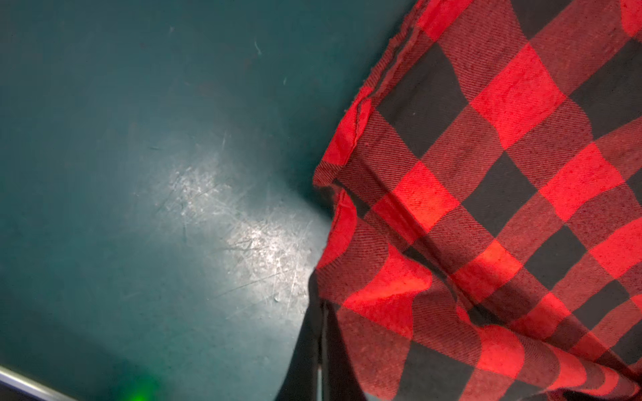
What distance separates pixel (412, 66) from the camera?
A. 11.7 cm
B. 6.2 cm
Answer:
A. 11.7 cm
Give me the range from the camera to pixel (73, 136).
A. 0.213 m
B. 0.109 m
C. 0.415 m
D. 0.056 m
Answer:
B. 0.109 m
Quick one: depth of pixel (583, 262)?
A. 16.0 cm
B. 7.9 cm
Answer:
A. 16.0 cm
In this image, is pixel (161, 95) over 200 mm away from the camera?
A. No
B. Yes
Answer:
A. No
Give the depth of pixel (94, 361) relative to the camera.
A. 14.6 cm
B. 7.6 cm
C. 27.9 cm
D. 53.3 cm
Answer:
A. 14.6 cm
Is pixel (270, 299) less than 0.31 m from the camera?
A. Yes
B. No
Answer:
A. Yes
